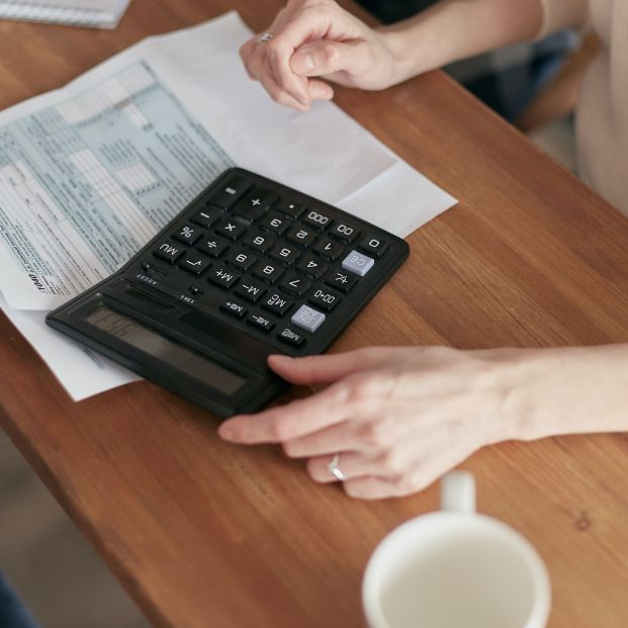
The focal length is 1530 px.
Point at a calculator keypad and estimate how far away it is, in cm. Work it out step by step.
Pixel: (265, 260)
Endpoints: (140, 260), (372, 268)
Size in pixels = √((372 − 140)² + (268 − 260)²) = 232 px
True size ≈ 15.3 cm
Depth = focal length × true size / size in pixels = 1530 × 15.3 / 232 = 100.9 cm
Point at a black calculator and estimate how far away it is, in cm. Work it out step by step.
Pixel: (235, 292)
Endpoints: (86, 344), (398, 238)
Size in pixels = √((398 − 86)² + (344 − 238)²) = 330 px
True size ≈ 21.4 cm
Depth = focal length × true size / size in pixels = 1530 × 21.4 / 330 = 99.2 cm
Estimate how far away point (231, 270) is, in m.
0.999
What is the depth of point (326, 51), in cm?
109.4
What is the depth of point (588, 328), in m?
1.004
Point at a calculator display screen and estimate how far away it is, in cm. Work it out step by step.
Pixel: (166, 350)
Endpoints: (91, 311), (239, 388)
Size in pixels = √((239 − 91)² + (388 − 311)²) = 167 px
True size ≈ 10.4 cm
Depth = focal length × true size / size in pixels = 1530 × 10.4 / 167 = 95.3 cm
